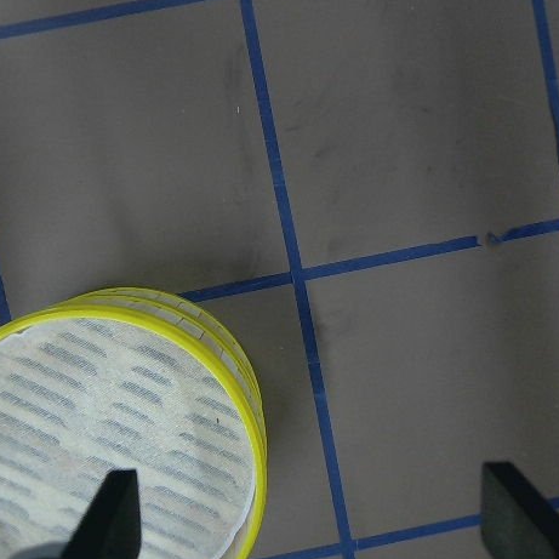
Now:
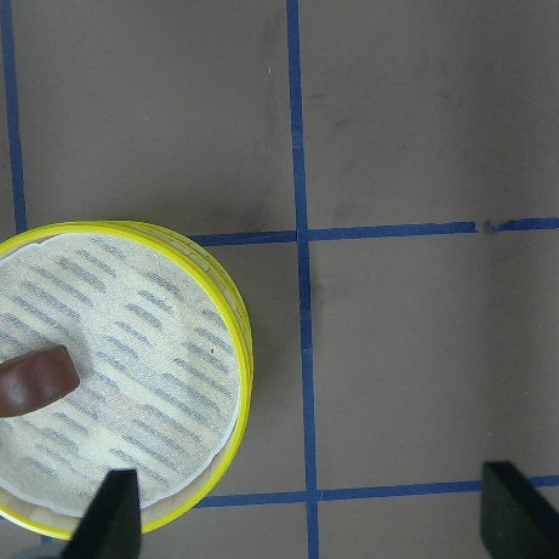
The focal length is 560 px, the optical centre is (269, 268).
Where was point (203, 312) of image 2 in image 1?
[203, 379]
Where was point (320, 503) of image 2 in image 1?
[357, 553]
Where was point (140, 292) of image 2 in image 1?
[133, 369]
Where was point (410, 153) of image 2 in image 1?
[398, 174]
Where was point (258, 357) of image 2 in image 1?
[270, 409]
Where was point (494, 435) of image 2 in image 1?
[529, 456]
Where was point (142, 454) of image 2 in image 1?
[160, 538]
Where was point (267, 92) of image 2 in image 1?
[239, 133]
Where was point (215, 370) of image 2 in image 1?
[224, 439]
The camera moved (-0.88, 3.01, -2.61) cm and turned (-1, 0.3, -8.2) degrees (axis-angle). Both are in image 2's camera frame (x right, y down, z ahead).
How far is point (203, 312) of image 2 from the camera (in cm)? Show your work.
In image 1: (203, 379)
Lens distortion: small
With the camera's turn undone = (203, 379) rotated by (1, -0.3, 8.2) degrees = (186, 358)
Disparity in y = 358 - 312 = 46 px
Pixels from centre = 358 - 268 = 90 px
Depth = (focal length × move down - pixels from centre × move ahead) / disparity = (560 × 3.01 - 90 × (-2.61)) / 46 = (1685.6 - (-234.9)) / 46 = 1920.5 / 46 = 41.8 cm
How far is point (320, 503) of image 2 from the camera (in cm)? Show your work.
In image 1: (357, 553)
Lens distortion: small
With the camera's turn undone = (357, 553) rotated by (1, -0.3, 8.2) degrees = (313, 550)
Disparity in y = 550 - 503 = 47 px
Pixels from centre = 550 - 268 = 282 px
Depth = (focal length × move down - pixels from centre × move ahead) / disparity = (560 × 3.01 - 282 × (-2.61)) / 47 = (1685.6 - (-736.02)) / 47 = 2421.62 / 47 = 51.5 cm
